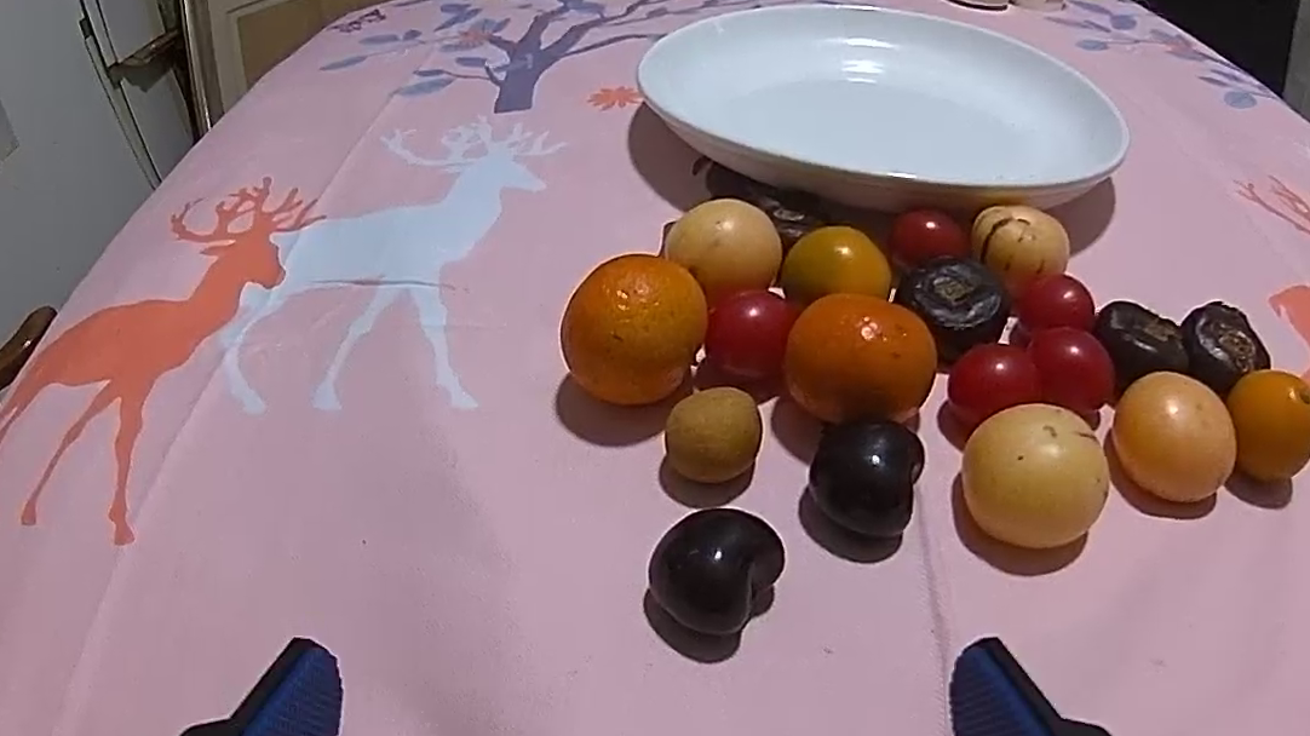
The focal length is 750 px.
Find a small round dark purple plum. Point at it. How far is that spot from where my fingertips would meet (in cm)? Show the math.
Where the fingertips would meet: pixel (641, 635), depth ≈ 13.1 cm
Small round dark purple plum: pixel (711, 569), depth ≈ 17.0 cm
Forward = object depth − fingertip depth = 17.0 − 13.1 = 3.9 cm
Right of the fingertips ≈ 1.6 cm
Down from the fingertips ≈ -0.5 cm
Distance = √(forward² + right² + down²) = √(3.9² + 1.6² + (-0.5)²) = 4.2 cm
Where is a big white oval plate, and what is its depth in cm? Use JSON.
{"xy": [885, 109], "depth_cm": 36.6}
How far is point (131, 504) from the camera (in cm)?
21.7
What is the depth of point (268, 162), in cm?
39.2
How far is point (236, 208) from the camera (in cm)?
35.0
